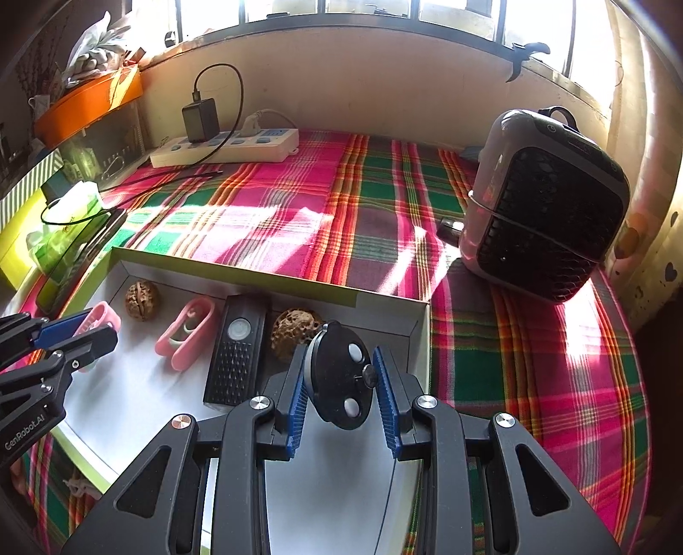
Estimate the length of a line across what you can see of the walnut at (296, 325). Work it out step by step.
Actual size ≈ 2.8 cm
Edge pixels: (273, 349), (311, 311)
Size in the image = √((311 - 273)² + (349 - 311)²) = 54 px
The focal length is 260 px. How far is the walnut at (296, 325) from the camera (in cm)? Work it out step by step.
Depth = focal length × actual size / size in the image = 260 × 2.8 / 54 = 13.5 cm
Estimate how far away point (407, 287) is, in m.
0.181
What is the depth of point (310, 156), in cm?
31.9
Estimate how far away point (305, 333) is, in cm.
12.8
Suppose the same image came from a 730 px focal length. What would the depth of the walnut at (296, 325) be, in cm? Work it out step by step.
Depth = focal length × actual size / size in the image = 730 × 2.8 / 54 = 37.9 cm
